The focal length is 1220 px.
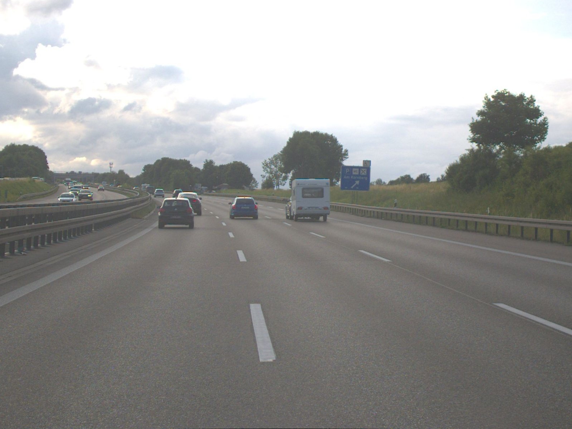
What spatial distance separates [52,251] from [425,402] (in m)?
22.6

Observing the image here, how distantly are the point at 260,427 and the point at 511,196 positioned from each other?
62946 millimetres

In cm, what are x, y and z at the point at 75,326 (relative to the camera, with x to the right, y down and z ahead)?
(-241, 128, 1406)

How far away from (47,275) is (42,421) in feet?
47.9

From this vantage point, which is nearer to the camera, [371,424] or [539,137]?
[371,424]

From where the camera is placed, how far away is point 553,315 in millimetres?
15555

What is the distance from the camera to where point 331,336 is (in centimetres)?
1327

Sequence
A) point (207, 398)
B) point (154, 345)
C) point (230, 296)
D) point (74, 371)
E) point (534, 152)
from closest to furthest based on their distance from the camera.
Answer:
point (207, 398), point (74, 371), point (154, 345), point (230, 296), point (534, 152)

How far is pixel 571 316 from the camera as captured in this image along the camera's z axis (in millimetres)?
15591

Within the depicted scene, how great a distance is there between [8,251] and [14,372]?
19362 mm

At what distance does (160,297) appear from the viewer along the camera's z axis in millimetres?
18069

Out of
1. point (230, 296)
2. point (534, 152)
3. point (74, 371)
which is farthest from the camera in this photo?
point (534, 152)

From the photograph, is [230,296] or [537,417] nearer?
[537,417]

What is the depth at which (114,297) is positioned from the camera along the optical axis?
59.2 feet

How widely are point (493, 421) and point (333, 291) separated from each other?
10957 mm

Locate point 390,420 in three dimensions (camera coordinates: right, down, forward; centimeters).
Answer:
(70, 138, 828)

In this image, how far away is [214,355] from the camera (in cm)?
1155

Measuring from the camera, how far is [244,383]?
9.96 metres

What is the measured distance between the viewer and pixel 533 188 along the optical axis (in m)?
68.5

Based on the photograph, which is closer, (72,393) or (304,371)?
(72,393)

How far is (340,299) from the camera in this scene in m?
18.0

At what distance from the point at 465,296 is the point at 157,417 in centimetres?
1071

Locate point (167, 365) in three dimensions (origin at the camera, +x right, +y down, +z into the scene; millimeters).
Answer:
(-1048, 1329, 10818)
